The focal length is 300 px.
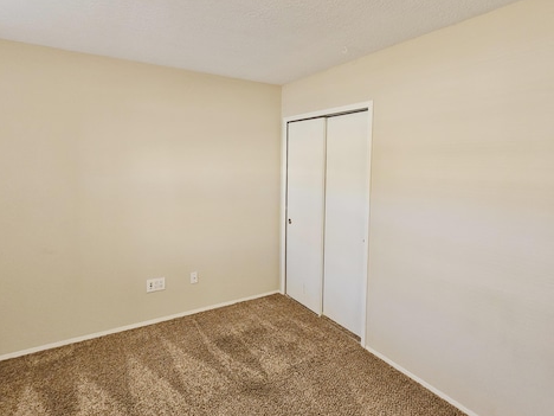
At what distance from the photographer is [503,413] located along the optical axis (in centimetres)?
185

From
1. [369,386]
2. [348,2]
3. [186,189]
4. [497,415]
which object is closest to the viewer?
[348,2]

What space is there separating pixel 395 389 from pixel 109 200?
2.66 meters

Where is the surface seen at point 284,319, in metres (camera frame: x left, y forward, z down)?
(-0.07, 3.10, 1.08)

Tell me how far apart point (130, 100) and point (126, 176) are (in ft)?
2.23

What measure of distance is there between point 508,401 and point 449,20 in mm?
2245

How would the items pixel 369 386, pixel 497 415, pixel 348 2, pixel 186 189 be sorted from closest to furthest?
pixel 348 2 → pixel 497 415 → pixel 369 386 → pixel 186 189

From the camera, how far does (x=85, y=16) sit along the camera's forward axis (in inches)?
66.3

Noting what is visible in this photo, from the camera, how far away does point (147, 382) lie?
2.18 m

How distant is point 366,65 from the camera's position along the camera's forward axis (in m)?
2.38

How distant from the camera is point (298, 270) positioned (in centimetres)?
346

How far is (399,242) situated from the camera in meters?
2.30

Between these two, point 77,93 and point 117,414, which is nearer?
point 117,414

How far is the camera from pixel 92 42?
6.81ft

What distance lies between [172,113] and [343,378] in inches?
104

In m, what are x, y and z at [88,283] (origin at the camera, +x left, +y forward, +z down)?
(1.63, 2.58, 0.63)

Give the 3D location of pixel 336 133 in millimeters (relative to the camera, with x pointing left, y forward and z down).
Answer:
(-573, 2825, -741)

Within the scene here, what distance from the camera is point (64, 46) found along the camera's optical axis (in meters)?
2.17

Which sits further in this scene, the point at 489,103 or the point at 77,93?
the point at 77,93

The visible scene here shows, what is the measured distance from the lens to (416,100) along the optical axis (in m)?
2.07

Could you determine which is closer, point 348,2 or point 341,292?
point 348,2

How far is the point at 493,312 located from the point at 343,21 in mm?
1954

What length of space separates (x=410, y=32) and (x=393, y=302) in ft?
6.48
